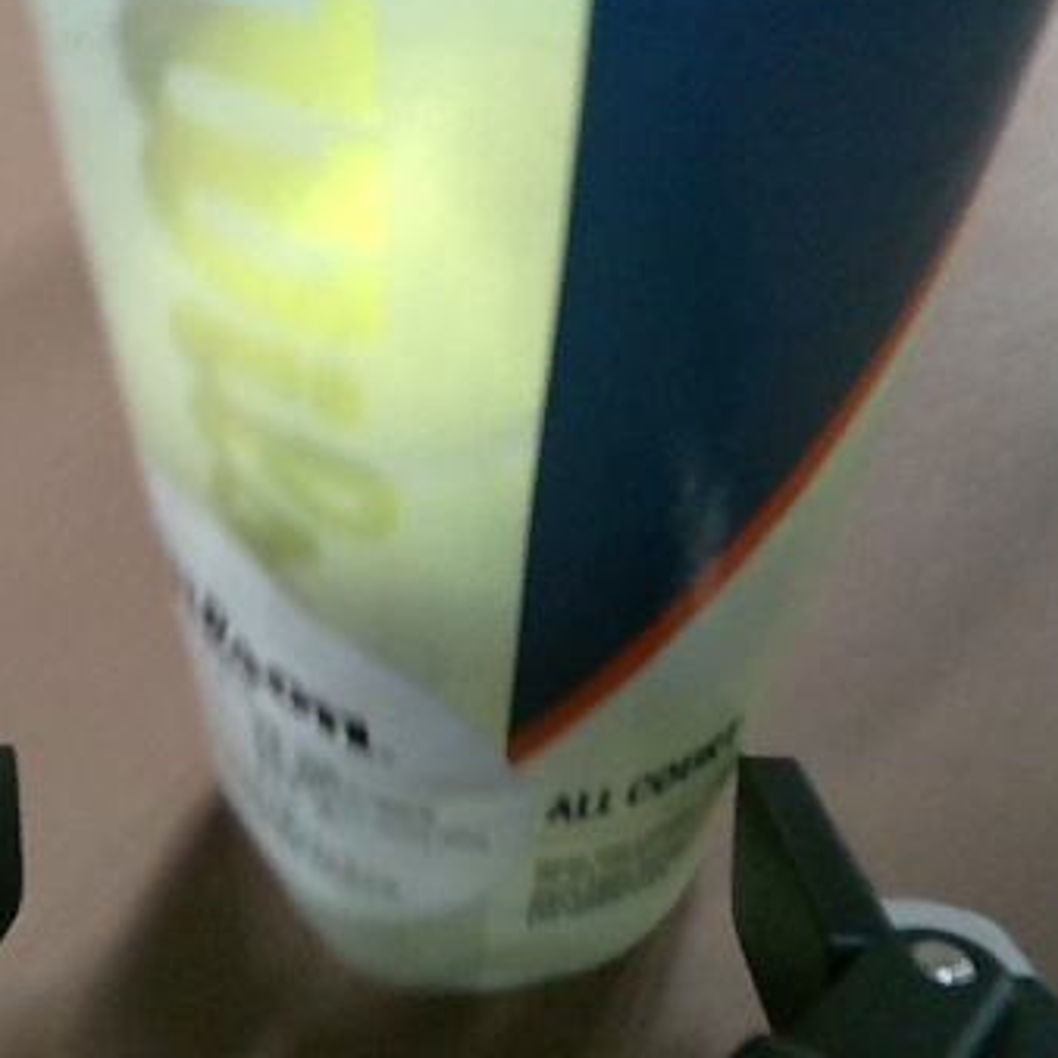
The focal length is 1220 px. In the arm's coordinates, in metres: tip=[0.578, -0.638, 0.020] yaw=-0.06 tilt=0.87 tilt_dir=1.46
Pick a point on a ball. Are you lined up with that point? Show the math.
Ball: at (414, 45)
Where the gripper would land if lowered straight down: (378, 828)
Gap right in the image ~ 0.002 m
Gap up in the image ~ -0.006 m, after correcting for the viewing angle (in raw pixels, the point is above the landing spot)
Image right, in the arm's axes = (cos(yaw), sin(yaw)) = (cos(-0.06), sin(-0.06)) = (0.998, -0.060)
Image up, in the arm's axes = (-sin(yaw), cos(yaw)) = (0.060, 0.998)
Move = gap right * image right + gap up * image up = 0.002 * (0.998, -0.060) + (-0.006) * (0.060, 0.998) = (0.002, -0.006) m
Target = tip + move = (0.578, -0.638) + (0.002, -0.006) = (0.580, -0.644) m
Length of the move = sqrt(0.002**2 + (-0.006)**2) = 0.006 m
Lined up (within 0.02 m)? 0.006 < 0.02, so yes
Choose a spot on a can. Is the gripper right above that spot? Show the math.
Can: at (477, 295)
Where the gripper would land if lowered straight down: (378, 828)
Gap right in the image ~ 0.007 m
Gap up in the image ~ -0.008 m, after correcting for the viewing angle (in raw pixels, the point is above the landing spot)
Image right, in the arm's axes = (cos(yaw), sin(yaw)) = (cos(-0.06), sin(-0.06)) = (0.998, -0.060)
Image up, in the arm's axes = (-sin(yaw), cos(yaw)) = (0.060, 0.998)
Move = gap right * image right + gap up * image up = 0.007 * (0.998, -0.060) + (-0.008) * (0.060, 0.998) = (0.007, -0.008) m
Target = tip + move = (0.578, -0.638) + (0.007, -0.008) = (0.585, -0.646) m
Length of the move = sqrt(0.007**2 + (-0.008)**2) = 0.011 m
Lined up (within 0.02 m)? 0.011 < 0.02, so yes
